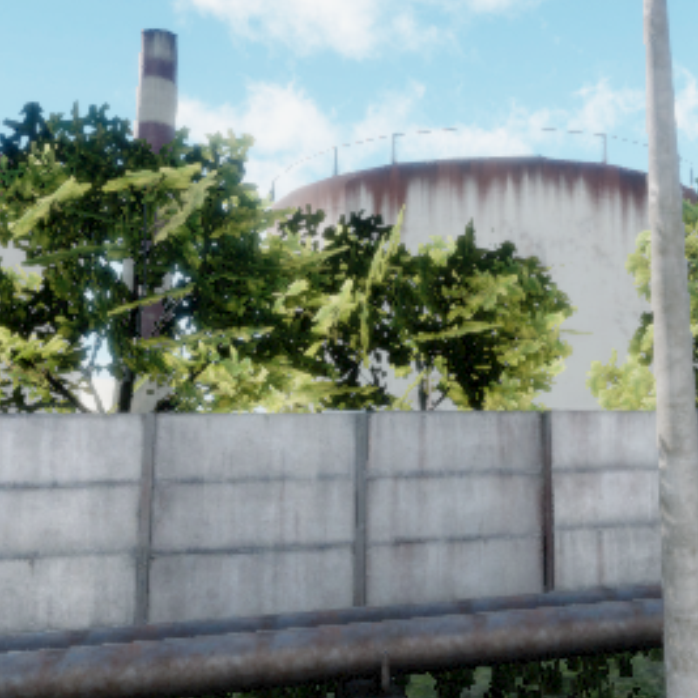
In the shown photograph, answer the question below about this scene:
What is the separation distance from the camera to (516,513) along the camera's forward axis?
1271 cm

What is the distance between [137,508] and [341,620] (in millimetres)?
3439

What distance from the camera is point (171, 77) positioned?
74325 millimetres

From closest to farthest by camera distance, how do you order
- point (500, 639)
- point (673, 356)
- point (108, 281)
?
1. point (673, 356)
2. point (500, 639)
3. point (108, 281)

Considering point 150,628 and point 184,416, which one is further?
point 184,416

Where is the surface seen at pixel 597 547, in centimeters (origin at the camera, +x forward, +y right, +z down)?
(1293, 399, 315)

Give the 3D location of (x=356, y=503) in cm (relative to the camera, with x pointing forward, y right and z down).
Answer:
(1237, 21, 222)

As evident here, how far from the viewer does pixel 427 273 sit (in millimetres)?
15438

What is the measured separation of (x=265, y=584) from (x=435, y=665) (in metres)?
3.42

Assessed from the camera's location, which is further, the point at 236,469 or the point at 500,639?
the point at 236,469

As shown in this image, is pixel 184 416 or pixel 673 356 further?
pixel 184 416

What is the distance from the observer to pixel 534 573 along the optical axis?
1270 centimetres

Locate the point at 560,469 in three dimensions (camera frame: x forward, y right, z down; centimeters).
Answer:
(1298, 342, 191)

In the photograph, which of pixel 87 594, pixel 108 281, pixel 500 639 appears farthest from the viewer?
pixel 108 281

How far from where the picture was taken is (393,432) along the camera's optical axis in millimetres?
12523

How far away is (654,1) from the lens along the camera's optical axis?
8.63 m

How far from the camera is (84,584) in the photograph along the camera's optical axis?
11.9m

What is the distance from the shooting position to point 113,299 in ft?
45.3

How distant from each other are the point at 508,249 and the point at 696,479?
979 cm

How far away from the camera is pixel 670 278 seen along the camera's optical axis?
8.23m

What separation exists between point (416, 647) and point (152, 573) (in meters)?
4.20

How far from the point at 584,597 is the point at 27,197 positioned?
988 cm

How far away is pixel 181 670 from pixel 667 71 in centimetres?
807
